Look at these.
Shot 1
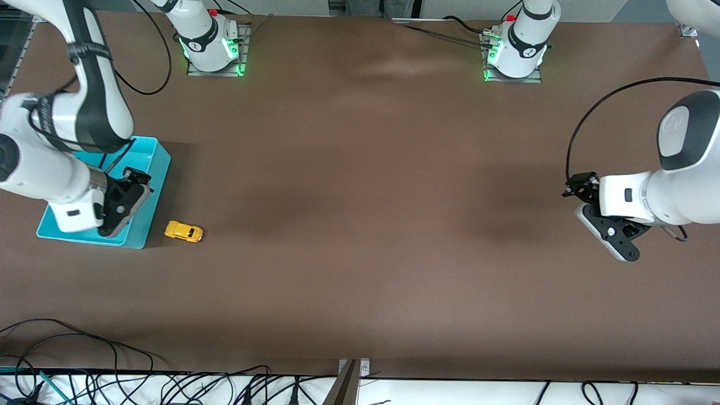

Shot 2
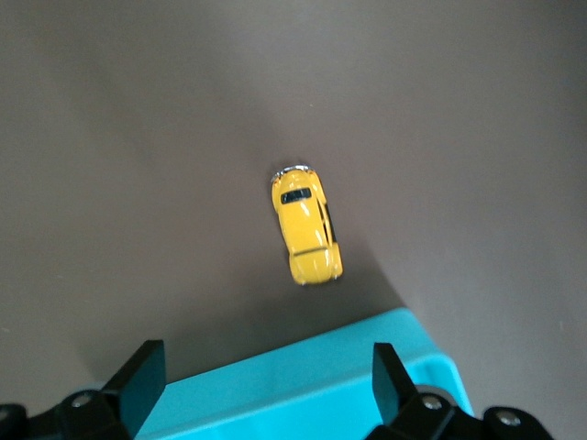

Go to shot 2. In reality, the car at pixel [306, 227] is 1.8 inches wide.
